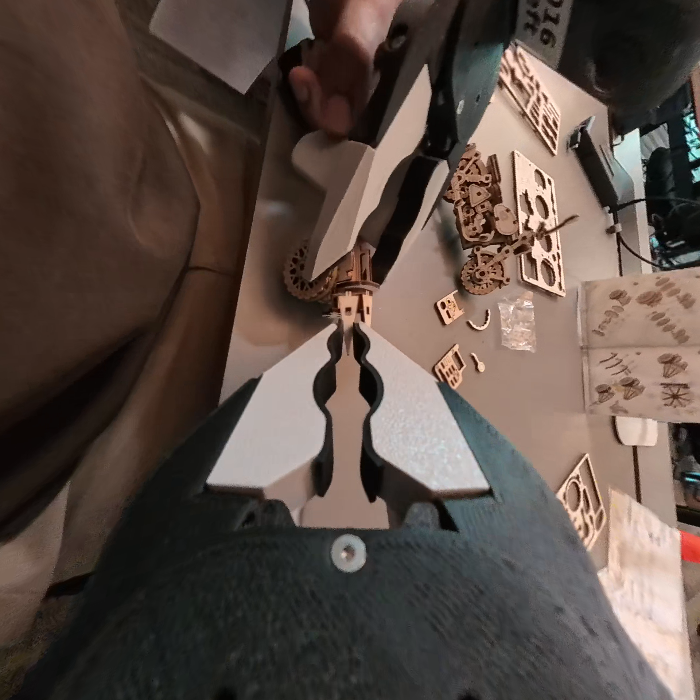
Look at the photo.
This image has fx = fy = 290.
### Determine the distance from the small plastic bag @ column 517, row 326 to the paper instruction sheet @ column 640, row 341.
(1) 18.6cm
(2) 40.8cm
1

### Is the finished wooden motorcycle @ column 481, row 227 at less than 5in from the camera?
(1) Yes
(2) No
2

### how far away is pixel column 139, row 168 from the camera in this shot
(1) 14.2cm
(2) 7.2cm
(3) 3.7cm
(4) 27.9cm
1

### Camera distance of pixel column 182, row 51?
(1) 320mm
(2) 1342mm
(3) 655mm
3

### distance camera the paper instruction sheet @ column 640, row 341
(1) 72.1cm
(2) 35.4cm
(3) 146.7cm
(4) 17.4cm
2

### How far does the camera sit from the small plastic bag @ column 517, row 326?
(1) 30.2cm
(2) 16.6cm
1

